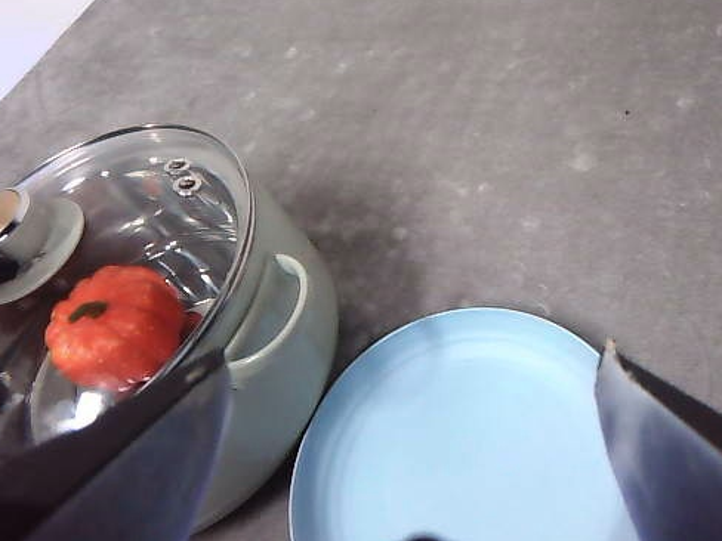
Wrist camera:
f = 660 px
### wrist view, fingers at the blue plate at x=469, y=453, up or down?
Down.

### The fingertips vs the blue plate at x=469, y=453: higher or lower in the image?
Higher.

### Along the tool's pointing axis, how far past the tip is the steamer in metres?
0.183 m.

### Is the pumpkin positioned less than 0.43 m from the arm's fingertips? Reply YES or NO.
YES.

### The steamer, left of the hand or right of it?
Left.

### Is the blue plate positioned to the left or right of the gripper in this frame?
Right.

